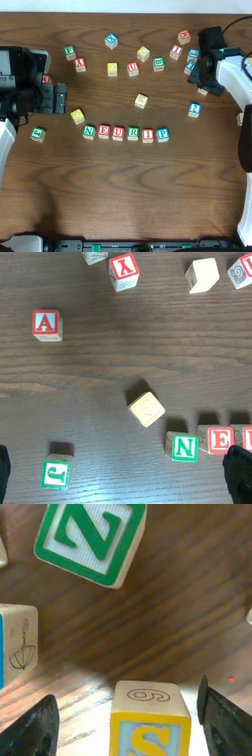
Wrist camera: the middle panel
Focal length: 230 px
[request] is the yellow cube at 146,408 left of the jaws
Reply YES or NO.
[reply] NO
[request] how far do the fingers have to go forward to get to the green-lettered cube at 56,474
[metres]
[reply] roughly 0.105m
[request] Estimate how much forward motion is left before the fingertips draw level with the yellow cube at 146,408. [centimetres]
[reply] roughly 14.8cm
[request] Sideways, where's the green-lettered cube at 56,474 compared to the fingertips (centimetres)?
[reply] left 6.4cm
